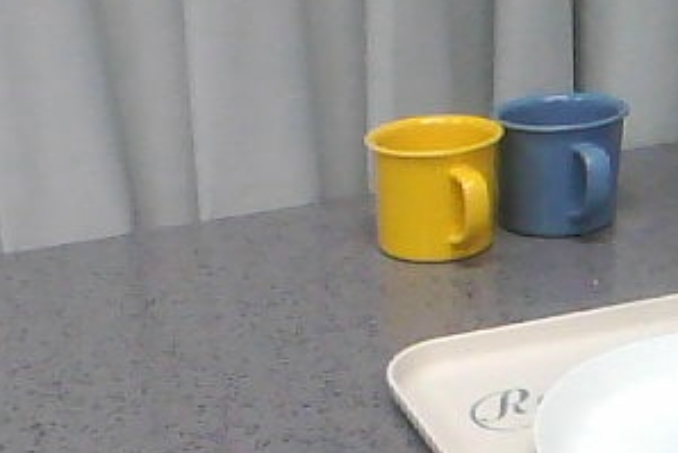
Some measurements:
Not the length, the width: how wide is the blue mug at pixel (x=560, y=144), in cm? 6.3 cm
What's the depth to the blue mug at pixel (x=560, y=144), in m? 0.628 m
